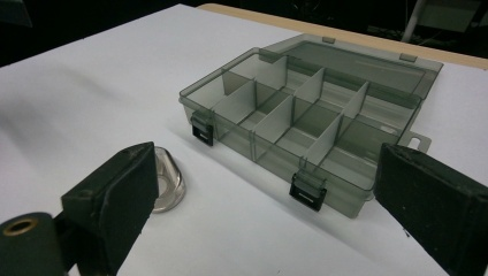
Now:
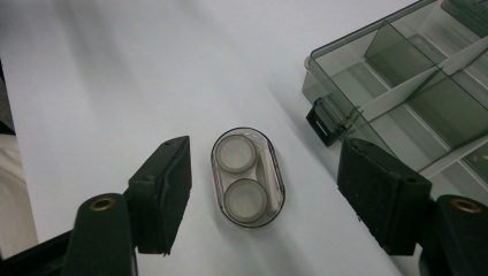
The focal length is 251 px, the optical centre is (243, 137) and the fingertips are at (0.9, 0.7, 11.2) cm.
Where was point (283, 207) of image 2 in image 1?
[187, 189]
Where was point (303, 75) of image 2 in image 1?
[184, 110]
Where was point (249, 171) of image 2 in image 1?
[159, 169]
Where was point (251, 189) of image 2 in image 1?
[158, 180]
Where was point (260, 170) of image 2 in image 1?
[163, 168]
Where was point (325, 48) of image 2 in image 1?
[189, 89]
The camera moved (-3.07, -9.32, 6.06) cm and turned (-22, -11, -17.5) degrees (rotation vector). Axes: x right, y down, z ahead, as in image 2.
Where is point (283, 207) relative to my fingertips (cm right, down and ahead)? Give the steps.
Match in image 1: (187, 189)
Lens distortion: small
With the camera's turn undone = (187, 189) rotated by (22, 11, 17.5) degrees = (238, 81)
Shift in y = 81 - 207 = -126 px
Pixels from centre = 81 - 137 = -56 px
Depth = (focal length × move down - pixels from centre × move ahead) / shift = (251 × (-9.32) - (-56) × 6.06) / (-126) = (-2339.32 - (-339.36)) / (-126) = -1999.96 / (-126) = 15.9 cm
Right of the camera = (x - centre x) × depth / focal length = (283 - 243) × 15.9 / 251 = 2.5 cm
Down from the camera = (y - centre y) × depth / focal length = (207 - 137) × 15.9 / 251 = 4.4 cm
From the fingertips = (right, down, depth) - fingertips = (2.5, 4.4, 15.9) - (0.9, 0.7, 11.2) = (1.6, 3.7, 4.7) cm
Is that point where the fingertips would close? no
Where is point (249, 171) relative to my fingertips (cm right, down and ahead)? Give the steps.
Match in image 1: (159, 169)
Lens distortion: small
With the camera's turn undone = (159, 169) rotated by (22, 11, 17.5) degrees = (217, 53)
Shift in y = 53 - 171 = -118 px
Pixels from centre = 53 - 137 = -84 px
Depth = (focal length × move down - pixels from centre × move ahead) / shift = (251 × (-9.32) - (-84) × 6.06) / (-118) = (-2339.32 - (-509.04)) / (-118) = -1830.28 / (-118) = 15.5 cm
Right of the camera = (x - centre x) × depth / focal length = (249 - 243) × 15.5 / 251 = 0.4 cm
Down from the camera = (y - centre y) × depth / focal length = (171 - 137) × 15.5 / 251 = 2.1 cm
From the fingertips = (right, down, depth) - fingertips = (0.4, 2.1, 15.5) - (0.9, 0.7, 11.2) = (-0.5, 1.4, 4.3) cm
Is that point where the fingertips would close? no
